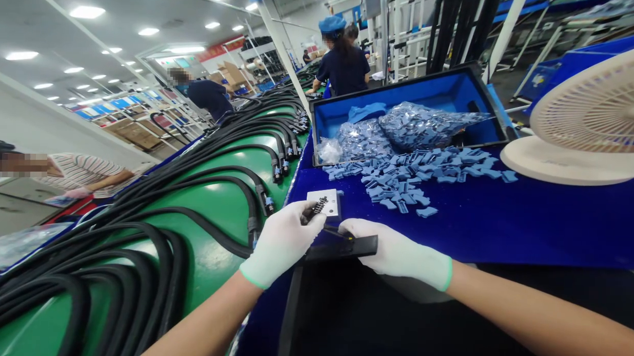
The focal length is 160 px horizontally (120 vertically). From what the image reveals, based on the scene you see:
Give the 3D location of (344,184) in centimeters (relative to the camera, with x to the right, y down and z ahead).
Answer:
(9.3, 2.8, 52.8)

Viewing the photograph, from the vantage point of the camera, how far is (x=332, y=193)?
0.448m

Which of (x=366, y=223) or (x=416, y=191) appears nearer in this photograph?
(x=366, y=223)

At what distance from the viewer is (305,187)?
580 mm

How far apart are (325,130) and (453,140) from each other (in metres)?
0.552

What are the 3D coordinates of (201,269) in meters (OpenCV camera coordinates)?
(-0.349, 0.370, 0.511)

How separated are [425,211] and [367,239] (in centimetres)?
22.4

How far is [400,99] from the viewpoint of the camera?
694 millimetres

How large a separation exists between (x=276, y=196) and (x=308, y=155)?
11.54 inches

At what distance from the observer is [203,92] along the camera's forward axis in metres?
1.872

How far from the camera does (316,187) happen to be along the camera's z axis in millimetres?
566

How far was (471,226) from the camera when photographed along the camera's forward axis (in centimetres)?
33.6

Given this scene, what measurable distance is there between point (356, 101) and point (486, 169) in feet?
1.964

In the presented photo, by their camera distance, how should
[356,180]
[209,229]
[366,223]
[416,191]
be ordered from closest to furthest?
[366,223] → [416,191] → [356,180] → [209,229]

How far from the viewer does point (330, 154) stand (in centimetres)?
63.5

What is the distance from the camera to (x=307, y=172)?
63.0cm

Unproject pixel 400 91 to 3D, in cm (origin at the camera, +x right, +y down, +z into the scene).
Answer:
(35.7, -49.4, 66.6)

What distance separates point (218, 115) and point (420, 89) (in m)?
2.398

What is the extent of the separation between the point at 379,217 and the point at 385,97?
2.240ft

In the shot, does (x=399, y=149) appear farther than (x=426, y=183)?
Yes

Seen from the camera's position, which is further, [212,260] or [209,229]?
[209,229]

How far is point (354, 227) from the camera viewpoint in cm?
27.8

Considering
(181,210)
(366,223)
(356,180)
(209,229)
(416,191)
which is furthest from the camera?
(181,210)
